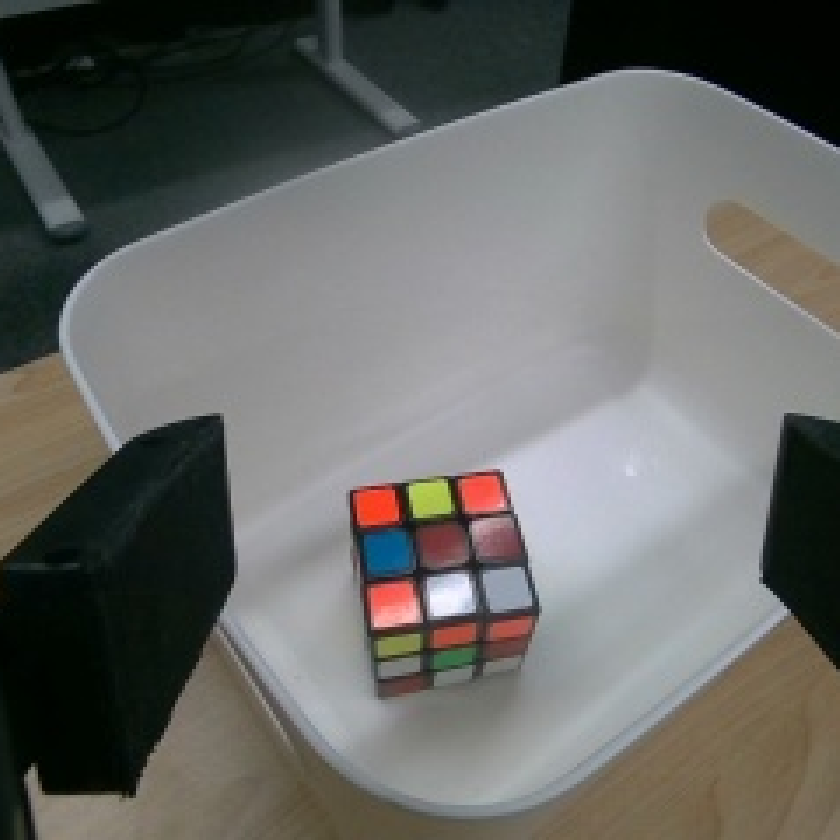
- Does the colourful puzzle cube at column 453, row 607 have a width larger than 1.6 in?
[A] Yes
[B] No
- A
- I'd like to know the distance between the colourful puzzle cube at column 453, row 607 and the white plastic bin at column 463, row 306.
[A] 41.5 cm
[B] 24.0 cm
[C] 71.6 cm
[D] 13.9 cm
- D
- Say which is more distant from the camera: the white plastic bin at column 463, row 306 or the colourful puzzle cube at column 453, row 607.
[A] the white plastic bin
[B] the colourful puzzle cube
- A
